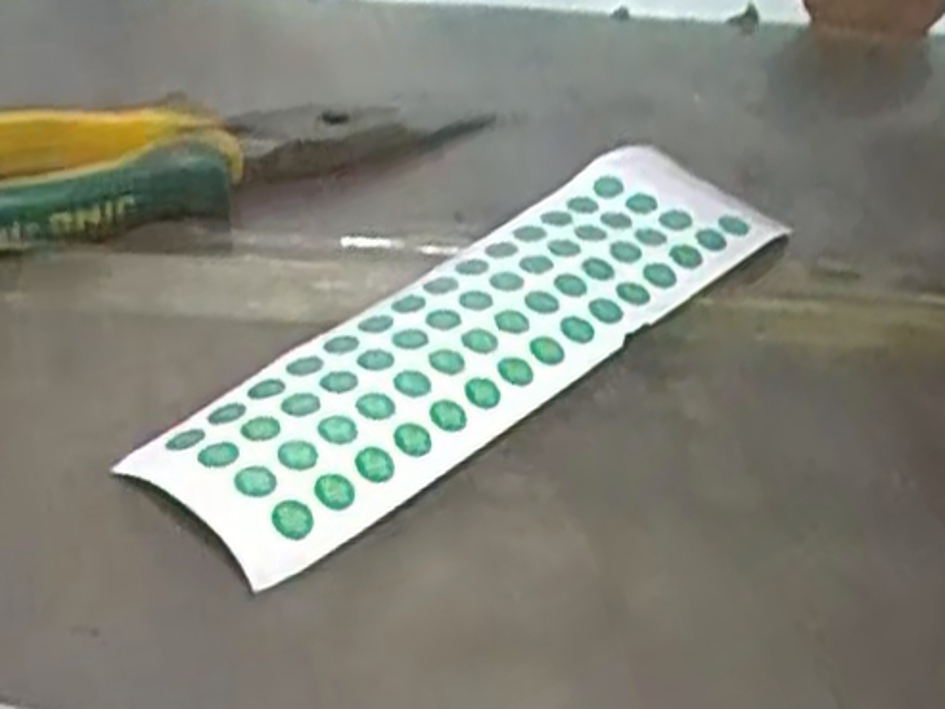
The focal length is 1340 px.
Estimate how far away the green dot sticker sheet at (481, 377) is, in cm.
36.2
